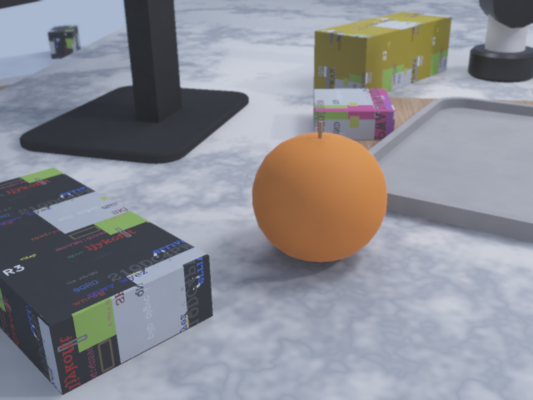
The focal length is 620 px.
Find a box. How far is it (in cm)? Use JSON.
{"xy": [354, 112], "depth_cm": 57.5}
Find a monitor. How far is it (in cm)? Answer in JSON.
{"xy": [156, 101], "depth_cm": 60.8}
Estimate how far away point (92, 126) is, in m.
0.612
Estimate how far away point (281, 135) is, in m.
0.607
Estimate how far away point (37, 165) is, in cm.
54.5
